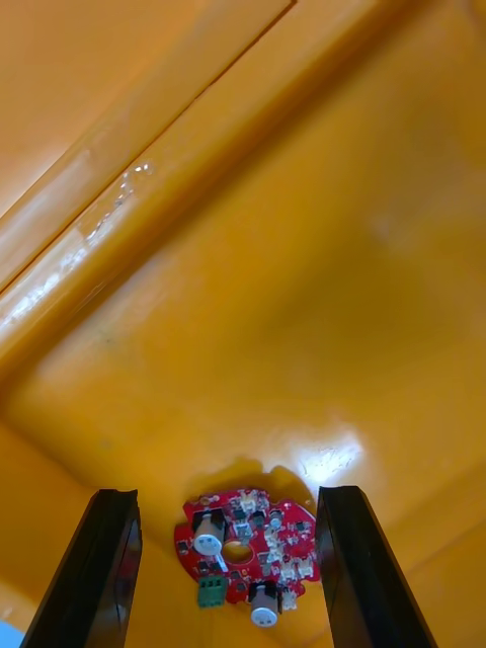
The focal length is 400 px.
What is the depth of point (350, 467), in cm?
23.4
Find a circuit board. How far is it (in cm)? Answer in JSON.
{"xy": [280, 543], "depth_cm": 22.8}
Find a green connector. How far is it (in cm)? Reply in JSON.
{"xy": [210, 590], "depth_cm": 24.0}
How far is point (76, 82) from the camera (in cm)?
17.1
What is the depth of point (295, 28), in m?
0.114
